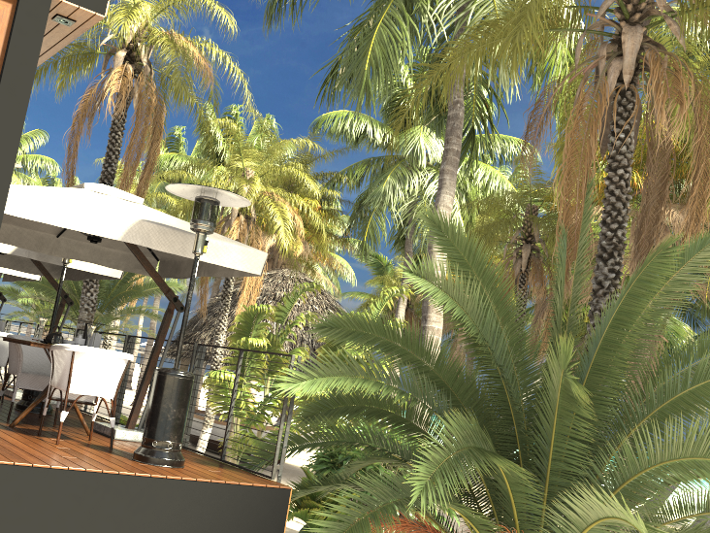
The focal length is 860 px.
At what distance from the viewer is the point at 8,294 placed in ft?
99.6

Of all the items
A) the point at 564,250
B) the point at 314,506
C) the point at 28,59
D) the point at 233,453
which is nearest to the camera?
the point at 28,59

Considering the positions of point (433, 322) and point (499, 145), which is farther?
point (499, 145)

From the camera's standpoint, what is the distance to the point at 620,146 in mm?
10140

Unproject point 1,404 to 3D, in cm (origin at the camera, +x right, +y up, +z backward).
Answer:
(-395, -154, -944)

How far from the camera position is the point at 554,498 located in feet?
23.5

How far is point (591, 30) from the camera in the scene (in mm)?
10569

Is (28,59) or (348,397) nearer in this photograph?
(28,59)

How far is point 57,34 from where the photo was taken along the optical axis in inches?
243

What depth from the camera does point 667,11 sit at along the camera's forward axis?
419 inches

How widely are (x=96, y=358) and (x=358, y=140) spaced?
1065 inches

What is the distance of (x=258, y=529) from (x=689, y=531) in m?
3.79

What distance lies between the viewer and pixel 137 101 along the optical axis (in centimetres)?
2147

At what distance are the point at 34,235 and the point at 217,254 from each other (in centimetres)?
257

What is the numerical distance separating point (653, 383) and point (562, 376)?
6.61 feet

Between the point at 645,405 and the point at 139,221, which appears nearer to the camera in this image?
the point at 139,221

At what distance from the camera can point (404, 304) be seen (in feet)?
105

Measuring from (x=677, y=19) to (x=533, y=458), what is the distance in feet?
19.5

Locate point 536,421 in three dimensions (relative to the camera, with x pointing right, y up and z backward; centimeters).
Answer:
(149, -127, -718)

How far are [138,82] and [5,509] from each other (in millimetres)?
17771

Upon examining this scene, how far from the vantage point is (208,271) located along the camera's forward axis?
28.3ft

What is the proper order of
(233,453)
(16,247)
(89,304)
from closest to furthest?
(16,247), (233,453), (89,304)

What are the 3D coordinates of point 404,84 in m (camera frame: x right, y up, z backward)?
(1.84, 6.71, -31.81)
